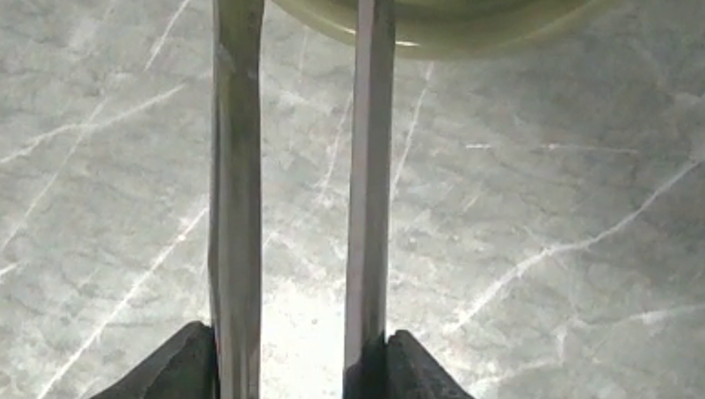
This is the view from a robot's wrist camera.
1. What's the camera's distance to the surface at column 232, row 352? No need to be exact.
roughly 14 centimetres
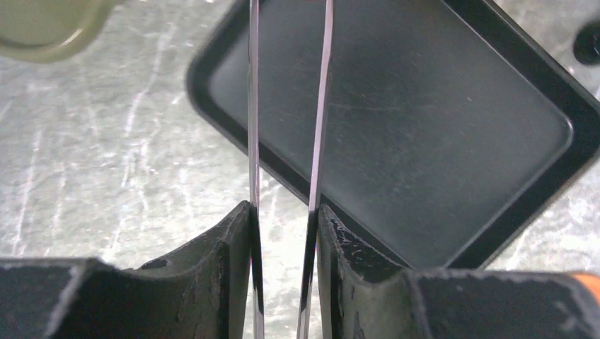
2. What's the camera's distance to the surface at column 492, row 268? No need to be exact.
roughly 32 centimetres
